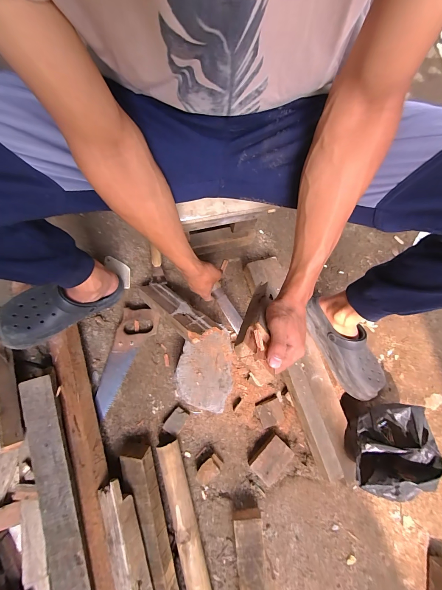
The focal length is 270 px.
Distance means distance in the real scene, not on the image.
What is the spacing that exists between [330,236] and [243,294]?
40.5 cm

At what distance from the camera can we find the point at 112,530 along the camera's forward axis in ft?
1.73

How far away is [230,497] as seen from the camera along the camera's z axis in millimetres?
639

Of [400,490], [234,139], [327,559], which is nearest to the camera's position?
[234,139]

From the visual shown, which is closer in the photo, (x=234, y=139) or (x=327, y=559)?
(x=234, y=139)

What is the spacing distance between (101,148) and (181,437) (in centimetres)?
61.7

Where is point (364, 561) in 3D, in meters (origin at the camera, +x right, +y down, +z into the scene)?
(0.323, 0.601, 0.608)

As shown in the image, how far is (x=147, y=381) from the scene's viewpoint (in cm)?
67.0

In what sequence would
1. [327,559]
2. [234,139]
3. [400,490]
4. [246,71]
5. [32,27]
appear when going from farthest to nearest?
[327,559], [400,490], [234,139], [246,71], [32,27]

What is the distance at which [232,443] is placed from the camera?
26.11 inches

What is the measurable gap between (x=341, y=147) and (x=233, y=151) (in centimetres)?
14.3

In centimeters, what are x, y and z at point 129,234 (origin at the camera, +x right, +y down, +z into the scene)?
(-26.1, -17.0, 76.5)

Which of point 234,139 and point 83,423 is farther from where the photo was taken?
point 83,423

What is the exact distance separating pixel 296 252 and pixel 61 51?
311mm

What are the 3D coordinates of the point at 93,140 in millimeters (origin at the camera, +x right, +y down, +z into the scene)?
(-128, -155, 271)

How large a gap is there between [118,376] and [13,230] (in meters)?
0.42

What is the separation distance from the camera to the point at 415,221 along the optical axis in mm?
325

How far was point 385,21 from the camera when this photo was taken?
0.722 ft

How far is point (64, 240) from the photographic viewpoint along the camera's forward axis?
456 mm

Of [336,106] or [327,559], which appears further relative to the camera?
[327,559]

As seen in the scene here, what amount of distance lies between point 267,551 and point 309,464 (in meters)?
0.20

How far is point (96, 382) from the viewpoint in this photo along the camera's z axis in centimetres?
66.7

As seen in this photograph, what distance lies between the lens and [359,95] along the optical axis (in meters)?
0.27
